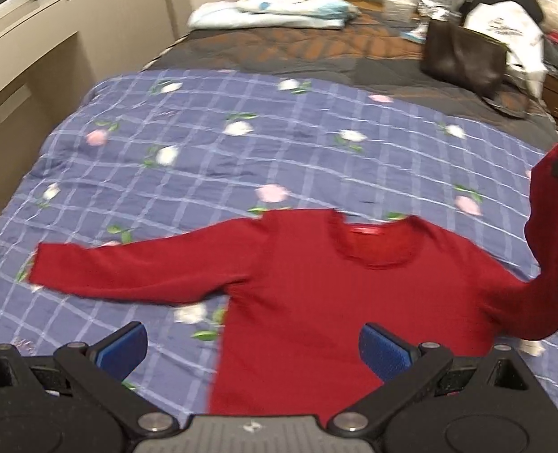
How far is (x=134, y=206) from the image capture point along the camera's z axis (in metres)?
0.59

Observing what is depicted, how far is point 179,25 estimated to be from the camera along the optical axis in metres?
1.79

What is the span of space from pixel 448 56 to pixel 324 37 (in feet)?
1.53

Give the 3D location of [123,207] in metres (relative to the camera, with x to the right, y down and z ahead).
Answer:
(-0.298, -0.040, 0.591)

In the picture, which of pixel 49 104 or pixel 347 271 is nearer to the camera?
pixel 347 271

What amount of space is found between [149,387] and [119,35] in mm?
1634

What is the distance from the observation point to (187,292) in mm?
469

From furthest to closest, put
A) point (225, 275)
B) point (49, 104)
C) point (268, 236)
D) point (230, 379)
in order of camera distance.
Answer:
point (49, 104) → point (268, 236) → point (225, 275) → point (230, 379)

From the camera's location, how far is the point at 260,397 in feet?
1.26

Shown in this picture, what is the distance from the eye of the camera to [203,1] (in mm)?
1800

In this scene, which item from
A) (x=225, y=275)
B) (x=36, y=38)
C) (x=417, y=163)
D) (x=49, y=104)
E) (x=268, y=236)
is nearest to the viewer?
(x=225, y=275)

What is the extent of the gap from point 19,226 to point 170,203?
1.200 ft

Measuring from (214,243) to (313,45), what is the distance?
88.0cm

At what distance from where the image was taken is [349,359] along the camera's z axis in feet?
1.36

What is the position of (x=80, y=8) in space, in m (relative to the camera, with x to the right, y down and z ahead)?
(-0.840, -0.983, 1.026)

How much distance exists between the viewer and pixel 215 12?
1193 mm

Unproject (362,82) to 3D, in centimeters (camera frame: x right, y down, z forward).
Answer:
(25.0, -42.6, 89.4)

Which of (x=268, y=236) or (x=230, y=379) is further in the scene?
(x=268, y=236)

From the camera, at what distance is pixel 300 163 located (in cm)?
63.3

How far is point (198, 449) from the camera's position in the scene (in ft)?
0.16

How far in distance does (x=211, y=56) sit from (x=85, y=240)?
787 millimetres

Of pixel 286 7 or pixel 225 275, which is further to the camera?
pixel 286 7

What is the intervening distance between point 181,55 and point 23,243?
85.5 cm
